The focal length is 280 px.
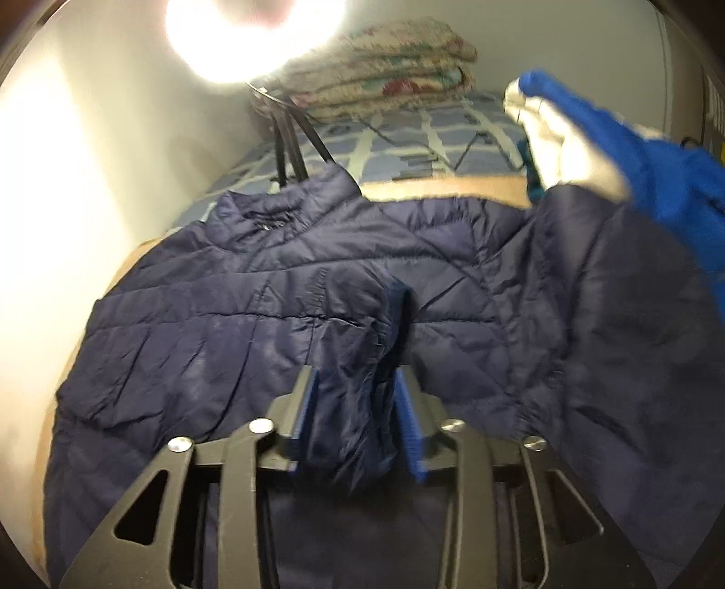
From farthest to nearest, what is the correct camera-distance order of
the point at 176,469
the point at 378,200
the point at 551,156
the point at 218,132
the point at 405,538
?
the point at 218,132 > the point at 378,200 > the point at 551,156 > the point at 405,538 > the point at 176,469

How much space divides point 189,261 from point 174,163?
49.8cm

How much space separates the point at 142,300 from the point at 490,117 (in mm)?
1047

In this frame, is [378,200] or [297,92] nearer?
[378,200]

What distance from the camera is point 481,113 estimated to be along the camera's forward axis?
739 millimetres

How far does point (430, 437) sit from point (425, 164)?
54.0 cm

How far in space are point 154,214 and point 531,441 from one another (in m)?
0.826

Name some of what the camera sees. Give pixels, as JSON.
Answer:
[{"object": "sleeve cuff", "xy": [398, 313]}]

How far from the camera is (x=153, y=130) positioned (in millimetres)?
511

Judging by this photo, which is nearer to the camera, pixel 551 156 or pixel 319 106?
pixel 551 156

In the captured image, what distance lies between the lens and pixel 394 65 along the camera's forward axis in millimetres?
725

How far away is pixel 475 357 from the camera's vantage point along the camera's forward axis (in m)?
0.166

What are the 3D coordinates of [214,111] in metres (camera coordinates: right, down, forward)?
(-0.506, -0.668, 0.728)

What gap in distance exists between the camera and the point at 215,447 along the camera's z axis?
0.063m

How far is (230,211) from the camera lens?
0.414m

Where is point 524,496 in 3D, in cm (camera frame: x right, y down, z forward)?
(4.3, 5.1, 4.9)

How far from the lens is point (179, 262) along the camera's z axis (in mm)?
379

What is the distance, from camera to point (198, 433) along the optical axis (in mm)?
171
